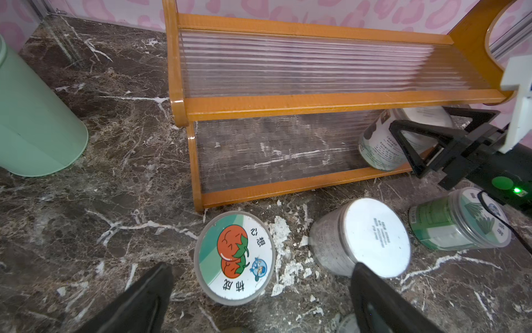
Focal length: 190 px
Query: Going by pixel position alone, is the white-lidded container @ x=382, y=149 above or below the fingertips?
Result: above
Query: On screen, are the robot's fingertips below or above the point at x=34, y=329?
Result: above
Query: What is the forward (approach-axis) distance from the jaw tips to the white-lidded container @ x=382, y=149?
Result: ~8.4 inches
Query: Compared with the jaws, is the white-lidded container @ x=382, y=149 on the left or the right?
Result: right
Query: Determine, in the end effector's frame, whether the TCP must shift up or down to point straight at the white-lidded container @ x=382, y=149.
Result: down
